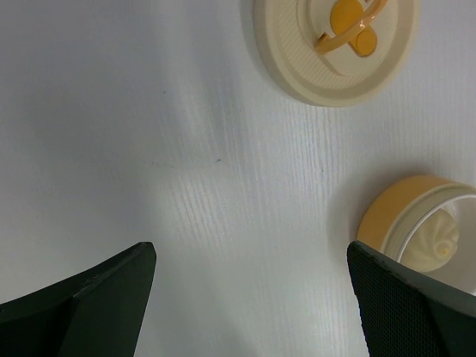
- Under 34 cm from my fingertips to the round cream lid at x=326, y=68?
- yes
